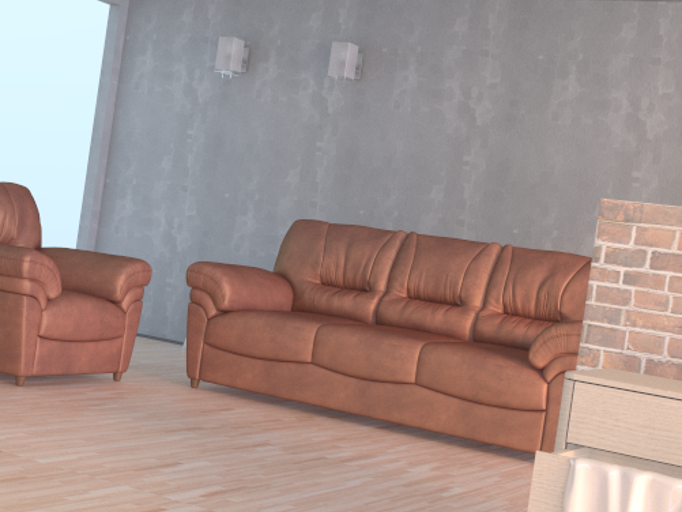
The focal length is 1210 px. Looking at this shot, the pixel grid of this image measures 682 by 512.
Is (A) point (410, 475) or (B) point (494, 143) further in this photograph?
(B) point (494, 143)

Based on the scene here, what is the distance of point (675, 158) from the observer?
22.4 feet

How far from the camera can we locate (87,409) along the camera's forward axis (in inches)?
200

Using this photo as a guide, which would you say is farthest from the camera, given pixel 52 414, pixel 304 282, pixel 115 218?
pixel 115 218

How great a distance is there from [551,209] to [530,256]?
3.33ft

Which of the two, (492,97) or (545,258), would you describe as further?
(492,97)

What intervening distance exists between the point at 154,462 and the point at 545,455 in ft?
6.26

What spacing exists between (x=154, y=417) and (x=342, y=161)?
3.13 m

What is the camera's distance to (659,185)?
6862 millimetres

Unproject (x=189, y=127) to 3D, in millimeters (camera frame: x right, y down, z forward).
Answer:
(-1060, -902, 8441)

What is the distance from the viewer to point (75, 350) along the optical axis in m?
5.69

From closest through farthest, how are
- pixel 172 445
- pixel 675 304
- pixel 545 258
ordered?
pixel 675 304
pixel 172 445
pixel 545 258

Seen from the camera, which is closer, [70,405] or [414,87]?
[70,405]

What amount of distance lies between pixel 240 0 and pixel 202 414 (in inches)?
151

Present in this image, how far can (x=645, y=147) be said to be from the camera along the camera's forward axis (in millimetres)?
6911

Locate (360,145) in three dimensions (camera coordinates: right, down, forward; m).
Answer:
(0.12, -0.72, 7.79)

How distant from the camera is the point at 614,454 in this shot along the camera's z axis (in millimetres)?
2900

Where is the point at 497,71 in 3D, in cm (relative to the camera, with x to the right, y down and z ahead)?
(95, -112, 737)

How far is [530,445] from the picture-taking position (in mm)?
5313

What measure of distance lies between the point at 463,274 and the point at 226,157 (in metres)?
2.56

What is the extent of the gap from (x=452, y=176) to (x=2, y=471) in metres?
4.32

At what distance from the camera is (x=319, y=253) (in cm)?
669

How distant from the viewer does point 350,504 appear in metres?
3.94
